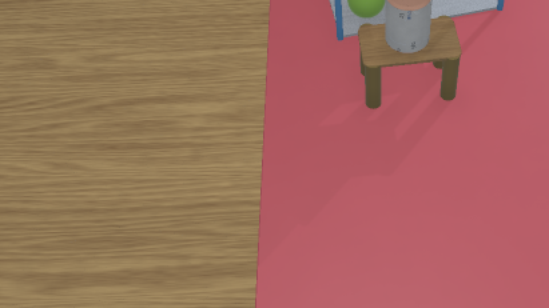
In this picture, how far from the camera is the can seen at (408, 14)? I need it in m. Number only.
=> 1.24
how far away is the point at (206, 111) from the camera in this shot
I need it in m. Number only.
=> 2.52
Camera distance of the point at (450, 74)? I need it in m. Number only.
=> 1.34
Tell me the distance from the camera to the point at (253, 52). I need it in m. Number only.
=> 2.64
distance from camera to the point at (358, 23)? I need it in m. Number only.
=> 1.51
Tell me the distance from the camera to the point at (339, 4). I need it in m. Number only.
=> 1.42
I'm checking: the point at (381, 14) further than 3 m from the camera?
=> no
